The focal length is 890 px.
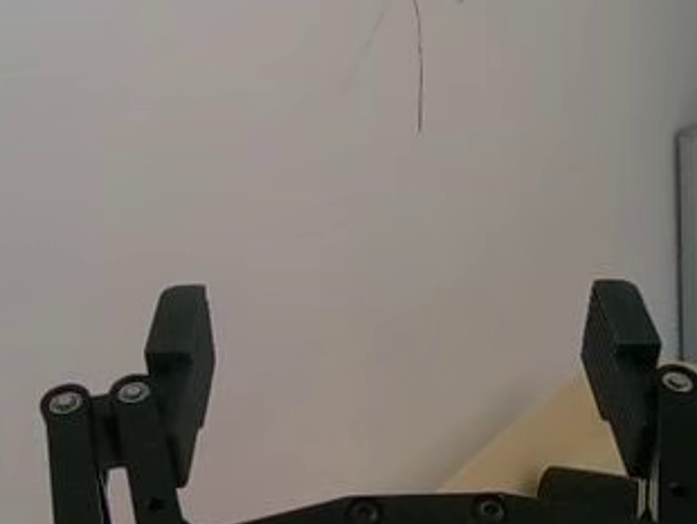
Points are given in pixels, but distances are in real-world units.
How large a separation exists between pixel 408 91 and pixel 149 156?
0.21m

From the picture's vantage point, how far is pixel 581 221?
2.639 feet

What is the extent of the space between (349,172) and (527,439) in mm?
251

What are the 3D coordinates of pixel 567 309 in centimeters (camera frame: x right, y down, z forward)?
(20.1, 4.3, 80.6)

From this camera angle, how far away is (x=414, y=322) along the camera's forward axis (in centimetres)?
64.1

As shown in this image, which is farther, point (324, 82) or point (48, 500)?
point (324, 82)

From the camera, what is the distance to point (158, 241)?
1.552 feet

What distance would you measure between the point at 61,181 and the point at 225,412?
0.557 feet

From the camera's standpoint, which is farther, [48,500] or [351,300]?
[351,300]

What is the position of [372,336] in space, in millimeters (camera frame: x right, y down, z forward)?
(17, 50, 609)

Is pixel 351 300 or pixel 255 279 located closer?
pixel 255 279

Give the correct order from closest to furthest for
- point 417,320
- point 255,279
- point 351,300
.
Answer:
point 255,279
point 351,300
point 417,320

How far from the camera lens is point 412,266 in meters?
0.63

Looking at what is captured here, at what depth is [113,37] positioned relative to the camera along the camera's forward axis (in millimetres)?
437

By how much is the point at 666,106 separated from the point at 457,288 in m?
0.39

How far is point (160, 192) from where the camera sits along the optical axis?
46.9 cm

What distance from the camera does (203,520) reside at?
520 mm

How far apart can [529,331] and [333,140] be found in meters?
0.29

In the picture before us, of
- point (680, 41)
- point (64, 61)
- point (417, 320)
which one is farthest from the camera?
point (680, 41)

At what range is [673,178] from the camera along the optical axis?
0.94m

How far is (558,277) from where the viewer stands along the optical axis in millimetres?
785

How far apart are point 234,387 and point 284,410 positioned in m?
0.04

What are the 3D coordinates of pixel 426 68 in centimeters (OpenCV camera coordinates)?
(5.5, -13.6, 61.7)
